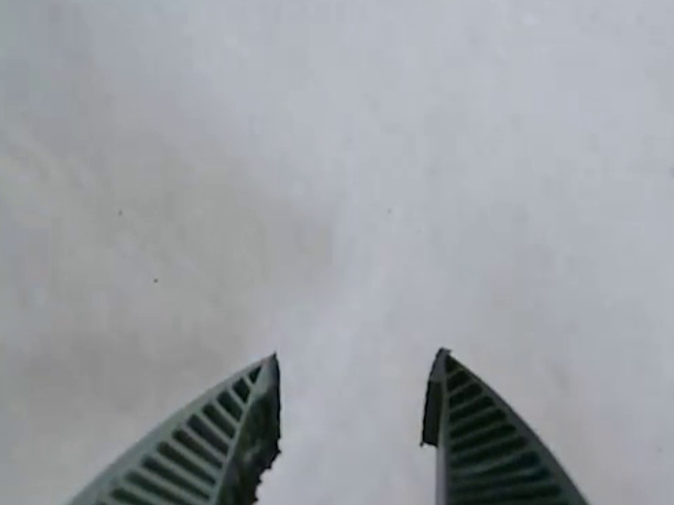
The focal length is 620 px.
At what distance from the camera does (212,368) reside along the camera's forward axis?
15.3 centimetres

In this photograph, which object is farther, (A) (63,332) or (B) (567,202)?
(B) (567,202)

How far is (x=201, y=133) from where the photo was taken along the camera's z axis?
0.17 metres

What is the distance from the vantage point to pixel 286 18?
0.18 m

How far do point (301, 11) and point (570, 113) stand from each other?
8.7cm

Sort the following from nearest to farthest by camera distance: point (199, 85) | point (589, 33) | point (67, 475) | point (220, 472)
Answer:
point (220, 472) → point (67, 475) → point (199, 85) → point (589, 33)

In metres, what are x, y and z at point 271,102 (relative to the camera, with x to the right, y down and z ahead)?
(-0.018, -0.041, 0.172)

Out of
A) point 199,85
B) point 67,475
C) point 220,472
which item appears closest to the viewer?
point 220,472

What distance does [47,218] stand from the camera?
151 millimetres

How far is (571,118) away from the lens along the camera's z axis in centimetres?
19.5

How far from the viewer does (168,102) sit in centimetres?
16.5

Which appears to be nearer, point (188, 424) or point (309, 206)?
point (188, 424)

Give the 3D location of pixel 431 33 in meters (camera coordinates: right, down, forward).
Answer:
(0.028, -0.065, 0.189)

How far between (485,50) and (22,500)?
174 mm

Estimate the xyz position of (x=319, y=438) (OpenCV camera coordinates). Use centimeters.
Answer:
(-0.5, 4.7, 15.6)

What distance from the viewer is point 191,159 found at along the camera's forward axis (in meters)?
0.16

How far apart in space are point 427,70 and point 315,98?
0.04 metres

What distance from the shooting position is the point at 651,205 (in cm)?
19.5

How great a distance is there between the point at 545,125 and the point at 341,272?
80mm

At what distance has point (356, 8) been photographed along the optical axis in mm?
185

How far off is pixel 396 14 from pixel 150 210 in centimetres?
9.3

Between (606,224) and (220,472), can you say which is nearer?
(220,472)

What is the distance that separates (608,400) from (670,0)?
0.445 ft
